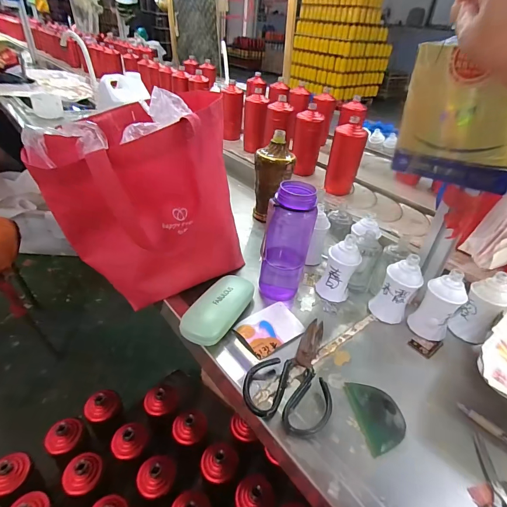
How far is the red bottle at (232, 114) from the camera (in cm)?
119.6
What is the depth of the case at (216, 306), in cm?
51.1
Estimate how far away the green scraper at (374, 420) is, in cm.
41.1
